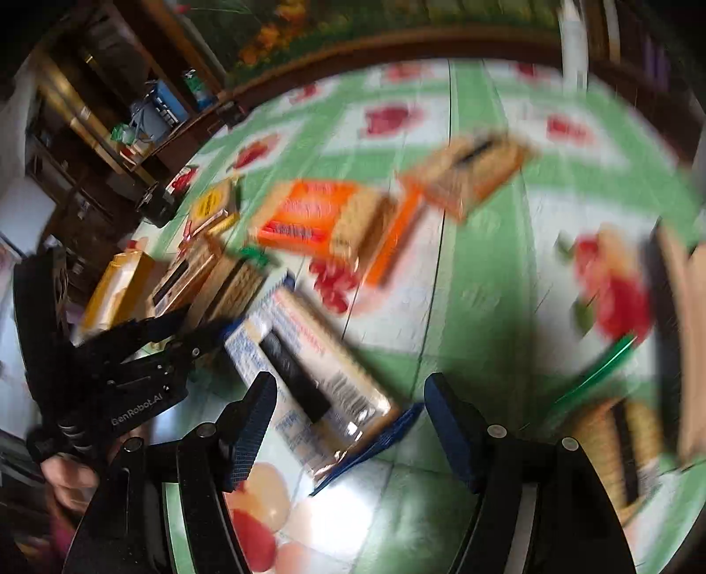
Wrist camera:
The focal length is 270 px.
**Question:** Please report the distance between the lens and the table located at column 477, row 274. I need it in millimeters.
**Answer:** approx. 150 mm

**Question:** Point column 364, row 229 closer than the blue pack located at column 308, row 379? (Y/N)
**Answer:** N

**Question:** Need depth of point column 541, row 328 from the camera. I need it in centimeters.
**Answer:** approx. 12.2 cm

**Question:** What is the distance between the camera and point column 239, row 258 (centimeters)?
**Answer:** approx. 20.6 cm

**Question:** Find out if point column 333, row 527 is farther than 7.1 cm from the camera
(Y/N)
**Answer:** Y

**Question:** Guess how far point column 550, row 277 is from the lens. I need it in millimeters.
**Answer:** approx. 131 mm

